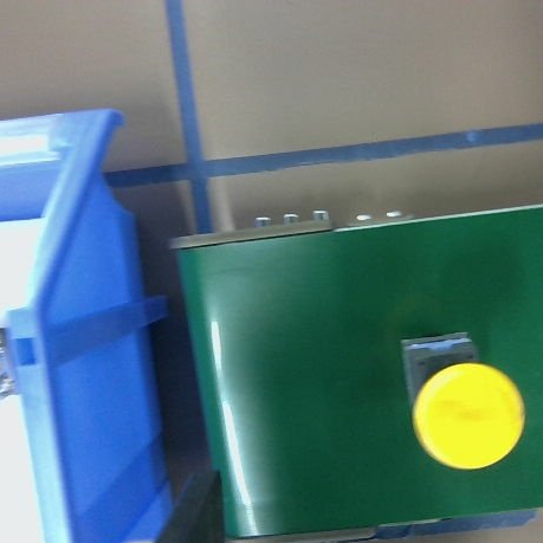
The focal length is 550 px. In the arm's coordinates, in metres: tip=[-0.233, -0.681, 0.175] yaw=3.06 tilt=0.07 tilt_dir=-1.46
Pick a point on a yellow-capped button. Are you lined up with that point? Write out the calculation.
Yellow-capped button: at (470, 405)
Where the gripper would land: (373, 394)
Offset right in the picture ≈ 0.036 m
Offset up in the picture ≈ 0.008 m, ignoring height (the point only appears below the landing spot because of the viewpoint)
Picture right, in the arm's axes = (cos(yaw), sin(yaw)) = (cos(3.06), sin(3.06)) = (-0.997, 0.082)
Picture up, in the arm's axes = (-sin(yaw), cos(yaw)) = (-0.082, -0.997)
Move = offset right · picture right + offset up · picture up = 0.036 · (-0.997, 0.082) + 0.008 · (-0.082, -0.997) = (-0.037, -0.005) m
Target = tip + move = (-0.233, -0.681) + (-0.037, -0.005) = (-0.270, -0.686) m
Distance to move = √((-0.037)² + (-0.005)²) = 0.037 m
Lined up (within 0.02 m)? 0.037 ≥ 0.02, so no
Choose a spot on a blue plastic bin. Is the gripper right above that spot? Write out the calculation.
Blue plastic bin: at (77, 337)
Where the gripper would land: (373, 394)
Offset right in the picture ≈ -0.123 m
Offset up in the picture ≈ 0.035 m
Picture right, in the arm's axes = (cos(yaw), sin(yaw)) = (cos(3.06), sin(3.06)) = (-0.997, 0.082)
Picture up, in the arm's axes = (-sin(yaw), cos(yaw)) = (-0.082, -0.997)
Move = offset right · picture right + offset up · picture up = -0.123 · (-0.997, 0.082) + 0.035 · (-0.082, -0.997) = (0.120, -0.045) m
Target = tip + move = (-0.233, -0.681) + (0.120, -0.045) = (-0.113, -0.726) m
Distance to move = √(0.120² + (-0.045)²) = 0.128 m
Lined up (within 0.02 m)? 0.128 ≥ 0.02, so no
